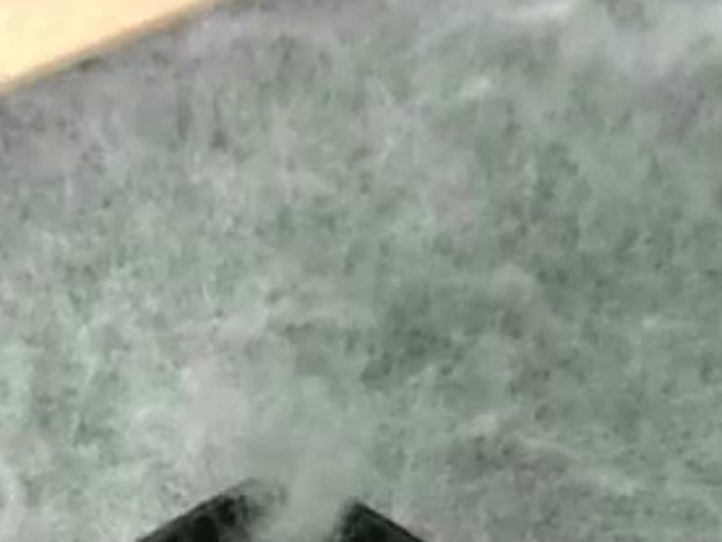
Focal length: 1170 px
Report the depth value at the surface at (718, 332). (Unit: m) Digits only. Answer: 0.133
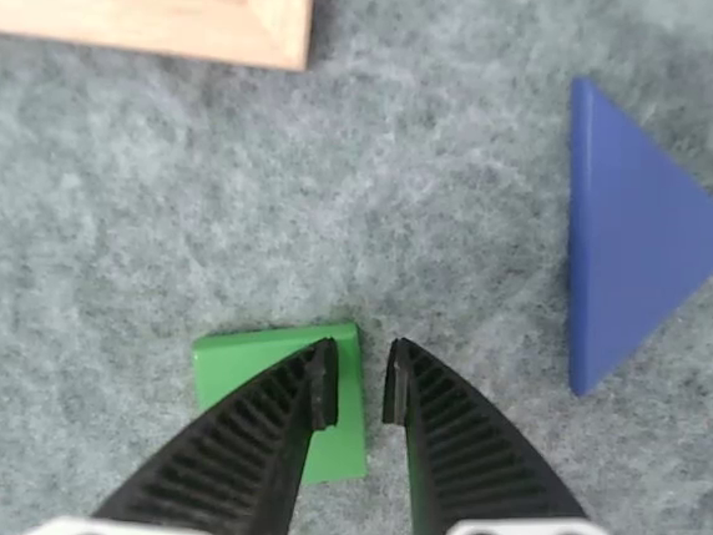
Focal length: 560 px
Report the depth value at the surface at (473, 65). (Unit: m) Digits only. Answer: 0.111
